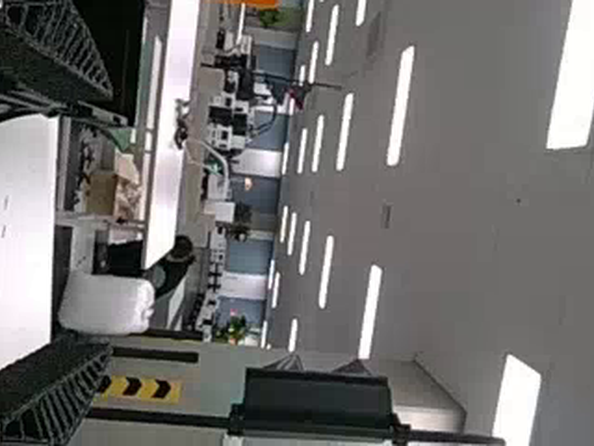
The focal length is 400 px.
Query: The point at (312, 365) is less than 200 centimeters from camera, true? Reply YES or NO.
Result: NO
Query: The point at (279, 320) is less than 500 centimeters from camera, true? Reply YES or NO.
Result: NO
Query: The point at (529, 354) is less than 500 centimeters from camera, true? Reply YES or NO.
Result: YES
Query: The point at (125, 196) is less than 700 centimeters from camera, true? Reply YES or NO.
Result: YES
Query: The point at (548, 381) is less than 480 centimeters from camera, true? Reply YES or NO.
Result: YES
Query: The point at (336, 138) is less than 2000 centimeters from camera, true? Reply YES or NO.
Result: YES
